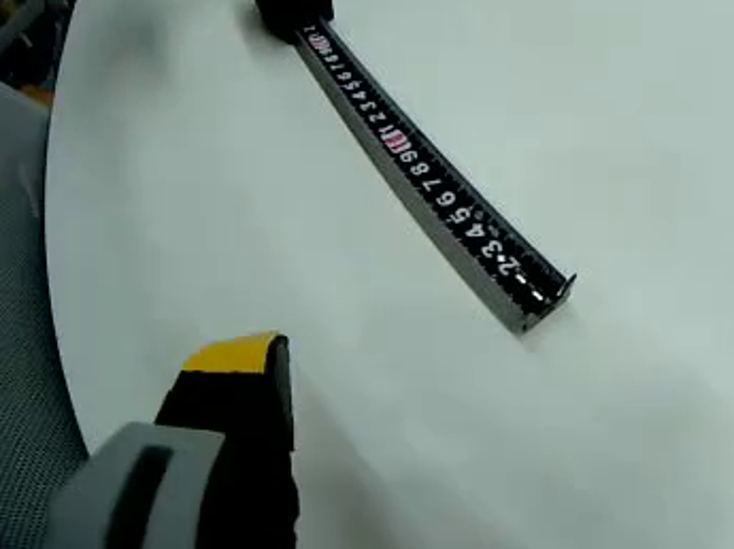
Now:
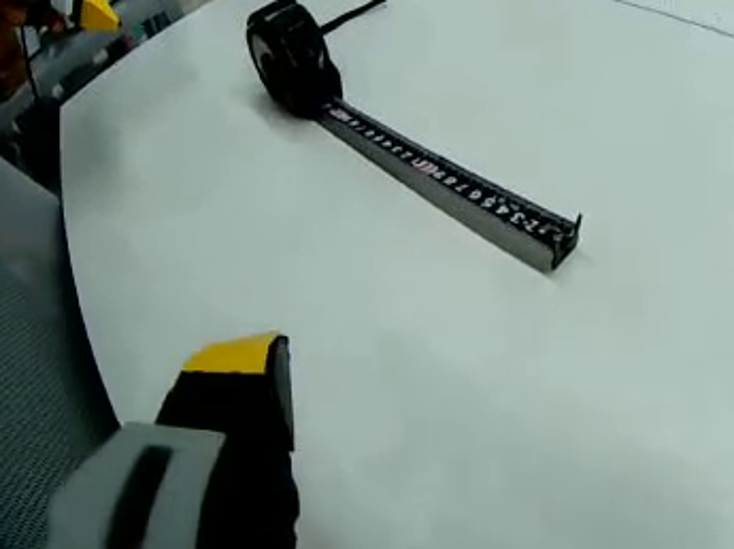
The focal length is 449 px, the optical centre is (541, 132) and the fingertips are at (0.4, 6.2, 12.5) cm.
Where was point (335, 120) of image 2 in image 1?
[311, 48]
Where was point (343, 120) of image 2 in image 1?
[320, 50]
